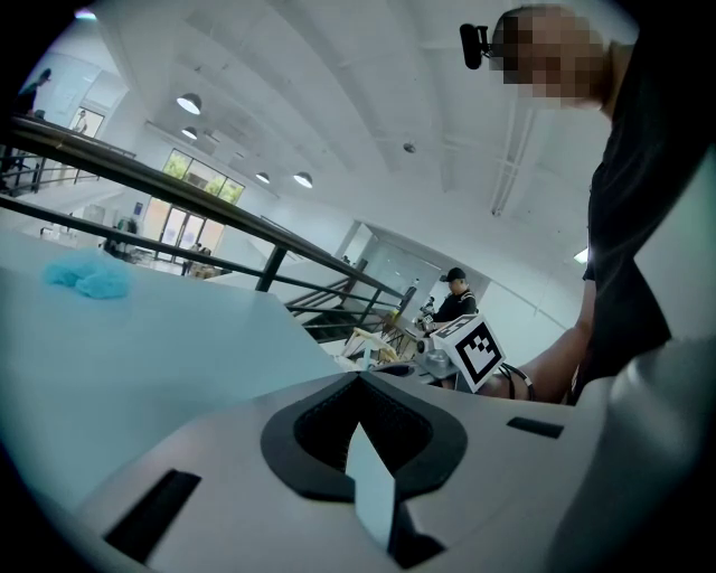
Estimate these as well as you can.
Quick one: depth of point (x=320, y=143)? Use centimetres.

Close to 367.0 cm.

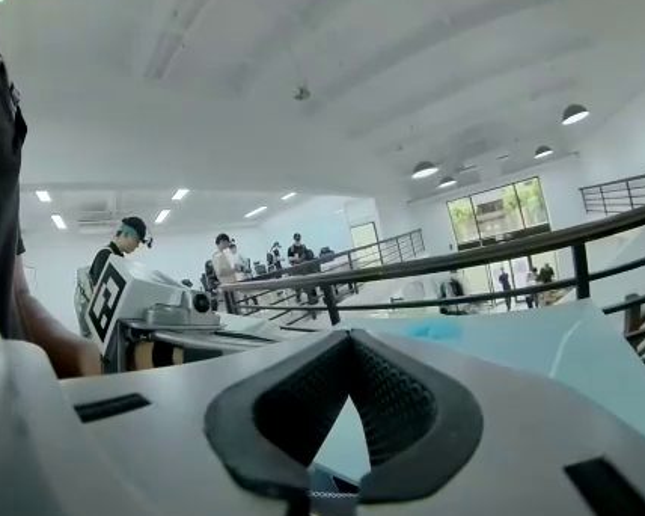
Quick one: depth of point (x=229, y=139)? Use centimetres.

Close to 304.5 cm.

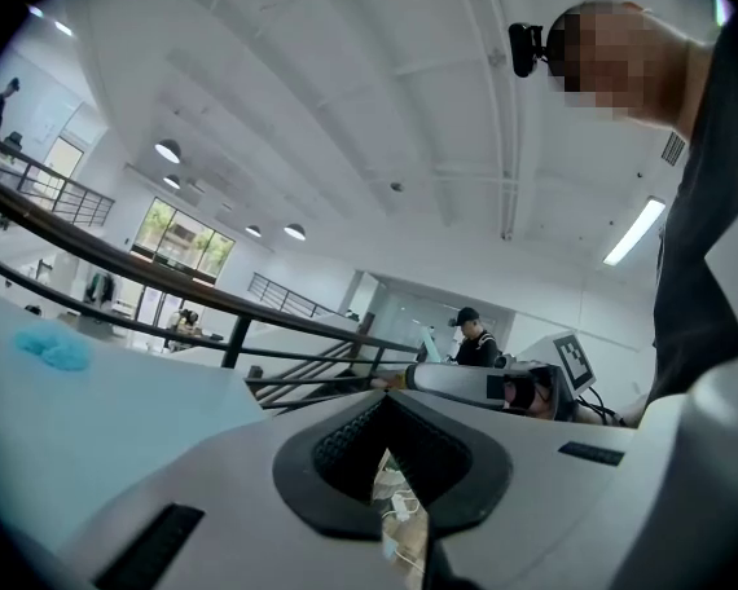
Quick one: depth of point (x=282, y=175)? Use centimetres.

Close to 421.5 cm.

